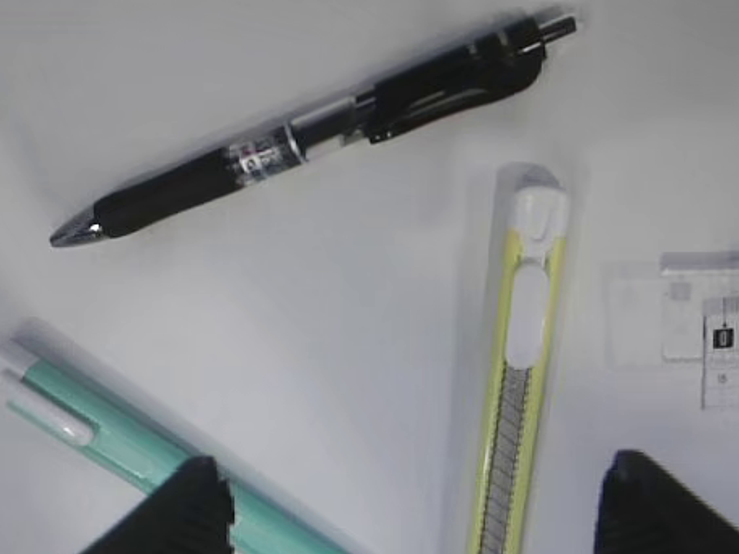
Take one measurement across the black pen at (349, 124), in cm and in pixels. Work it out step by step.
Real size: about 14.7 cm
Opposite edges: (62, 248), (576, 28)
Size in the image = sqrt((576 - 62)^2 + (248 - 28)^2) = 559 px
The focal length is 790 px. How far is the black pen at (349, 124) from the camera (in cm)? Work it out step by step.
Distance = focal length * real size / size in the image = 790 * 14.7 / 559 = 20.8 cm
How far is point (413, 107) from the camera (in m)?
0.20
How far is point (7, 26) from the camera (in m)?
0.21
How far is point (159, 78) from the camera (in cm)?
21.0
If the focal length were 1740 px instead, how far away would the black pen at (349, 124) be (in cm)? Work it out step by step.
Distance = focal length * real size / size in the image = 1740 * 14.7 / 559 = 45.8 cm
